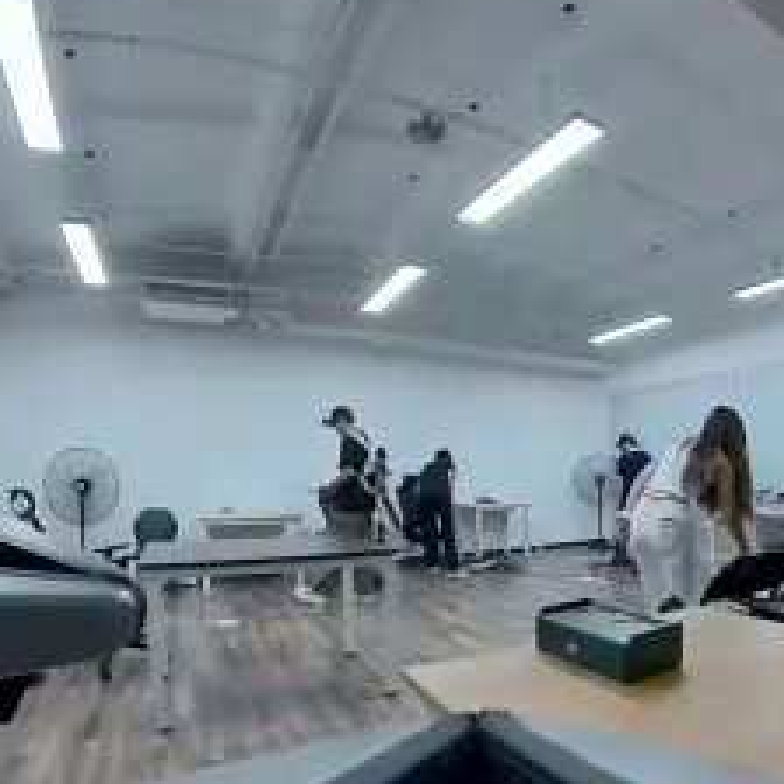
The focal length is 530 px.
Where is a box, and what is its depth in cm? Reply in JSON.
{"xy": [610, 645], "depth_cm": 85.2}
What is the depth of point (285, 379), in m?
5.942
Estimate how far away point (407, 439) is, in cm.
655.7
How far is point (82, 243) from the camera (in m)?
3.284
